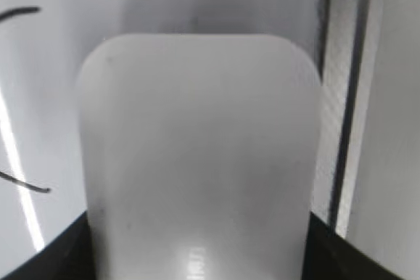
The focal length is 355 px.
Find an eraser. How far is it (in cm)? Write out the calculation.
Pixel: (198, 124)
Opposite edges: (86, 187), (311, 187)
Size in the image = 311 - 86 = 225 px
Real size: about 6.1 cm
Depth = focal length * real size / size in the image = 355 * 6.1 / 225 = 9.6 cm
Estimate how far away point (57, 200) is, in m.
0.155
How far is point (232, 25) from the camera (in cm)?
12.0
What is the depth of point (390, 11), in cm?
12.5
